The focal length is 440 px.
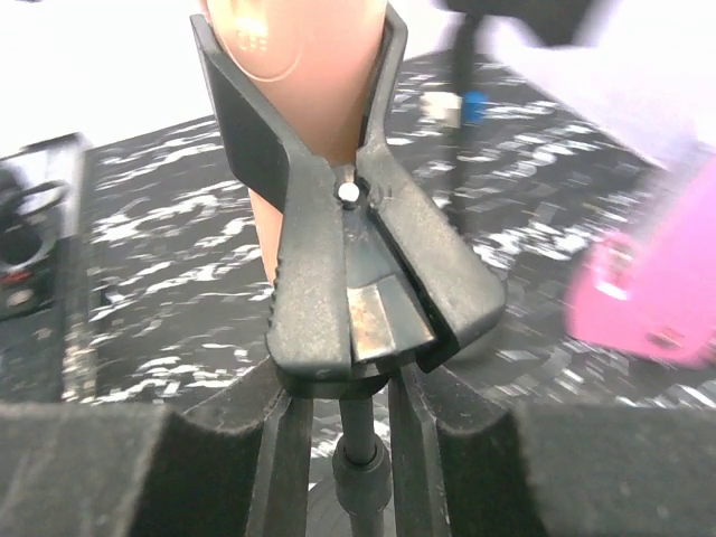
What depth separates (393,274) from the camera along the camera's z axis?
0.254 ft

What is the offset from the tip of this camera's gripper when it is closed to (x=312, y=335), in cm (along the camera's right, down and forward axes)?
(-0.6, -1.0, -8.2)

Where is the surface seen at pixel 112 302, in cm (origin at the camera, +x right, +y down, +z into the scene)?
(-28.2, 3.4, 49.8)

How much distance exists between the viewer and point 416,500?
2.81 inches

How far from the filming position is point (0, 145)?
28.92 inches

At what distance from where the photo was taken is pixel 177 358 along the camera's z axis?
439mm

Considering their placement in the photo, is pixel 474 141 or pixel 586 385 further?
pixel 474 141

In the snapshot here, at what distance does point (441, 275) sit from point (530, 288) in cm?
41.0

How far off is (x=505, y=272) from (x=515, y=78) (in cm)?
44.3

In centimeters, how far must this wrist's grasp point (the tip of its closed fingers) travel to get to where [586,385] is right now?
31.1

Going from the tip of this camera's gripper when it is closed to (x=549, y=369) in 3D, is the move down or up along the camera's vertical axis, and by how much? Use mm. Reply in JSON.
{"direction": "down", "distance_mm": 66}

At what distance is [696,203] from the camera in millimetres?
291

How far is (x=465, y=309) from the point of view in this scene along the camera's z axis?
2.80 inches

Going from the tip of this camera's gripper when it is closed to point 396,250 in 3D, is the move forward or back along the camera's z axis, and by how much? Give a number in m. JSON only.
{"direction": "back", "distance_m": 0.070}

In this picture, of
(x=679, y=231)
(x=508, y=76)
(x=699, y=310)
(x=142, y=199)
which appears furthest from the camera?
(x=508, y=76)

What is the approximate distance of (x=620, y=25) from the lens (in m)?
0.55

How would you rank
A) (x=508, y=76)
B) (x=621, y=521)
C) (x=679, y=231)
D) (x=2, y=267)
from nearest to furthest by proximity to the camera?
(x=621, y=521) → (x=679, y=231) → (x=2, y=267) → (x=508, y=76)

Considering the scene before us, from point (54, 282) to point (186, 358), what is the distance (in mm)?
232

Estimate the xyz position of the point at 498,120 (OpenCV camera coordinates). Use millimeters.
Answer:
(212, -231, 662)

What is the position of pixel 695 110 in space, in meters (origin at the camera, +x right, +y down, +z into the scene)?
(0.383, -0.185, 0.493)

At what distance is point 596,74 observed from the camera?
0.60 metres

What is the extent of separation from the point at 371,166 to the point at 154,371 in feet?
1.37

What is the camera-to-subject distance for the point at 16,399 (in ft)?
1.40

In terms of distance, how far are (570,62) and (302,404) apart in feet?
2.35

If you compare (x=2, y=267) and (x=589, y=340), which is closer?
(x=589, y=340)

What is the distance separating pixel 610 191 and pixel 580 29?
382mm

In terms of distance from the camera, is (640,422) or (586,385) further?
(586,385)
